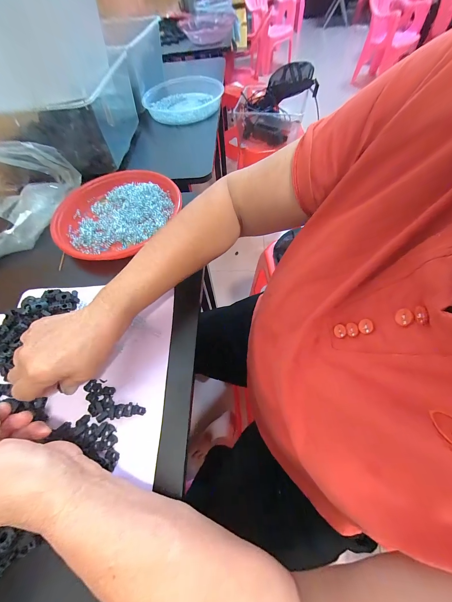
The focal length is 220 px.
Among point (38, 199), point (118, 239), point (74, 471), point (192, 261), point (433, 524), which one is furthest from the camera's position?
point (38, 199)

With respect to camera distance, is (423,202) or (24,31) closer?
(423,202)

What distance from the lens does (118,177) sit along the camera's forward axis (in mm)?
470

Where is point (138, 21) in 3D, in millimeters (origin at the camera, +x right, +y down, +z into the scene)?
(-288, -923, 729)

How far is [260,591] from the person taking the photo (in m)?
0.17

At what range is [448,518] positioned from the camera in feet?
0.41

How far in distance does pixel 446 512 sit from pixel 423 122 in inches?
9.44

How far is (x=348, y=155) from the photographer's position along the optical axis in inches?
7.64

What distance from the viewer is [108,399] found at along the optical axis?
0.27m

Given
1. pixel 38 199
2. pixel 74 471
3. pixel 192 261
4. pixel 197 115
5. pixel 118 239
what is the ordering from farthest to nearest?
pixel 197 115 > pixel 38 199 > pixel 118 239 > pixel 192 261 > pixel 74 471

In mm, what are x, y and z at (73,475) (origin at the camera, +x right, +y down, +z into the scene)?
(-124, 142, 180)

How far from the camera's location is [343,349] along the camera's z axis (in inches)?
7.82

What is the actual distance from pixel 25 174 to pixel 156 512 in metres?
0.69

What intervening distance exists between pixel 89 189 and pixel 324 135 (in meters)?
0.47

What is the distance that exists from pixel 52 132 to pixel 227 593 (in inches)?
29.65

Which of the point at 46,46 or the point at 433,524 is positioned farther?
the point at 46,46

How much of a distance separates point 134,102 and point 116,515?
833 mm

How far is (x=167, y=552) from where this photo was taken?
0.547 feet

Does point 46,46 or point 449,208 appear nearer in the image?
point 449,208

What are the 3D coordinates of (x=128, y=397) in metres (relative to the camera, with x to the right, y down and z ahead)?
(-0.121, 0.119, 0.272)

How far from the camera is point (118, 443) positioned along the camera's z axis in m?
0.25

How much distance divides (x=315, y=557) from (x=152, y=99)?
1105 millimetres

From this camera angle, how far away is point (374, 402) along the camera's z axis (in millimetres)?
167
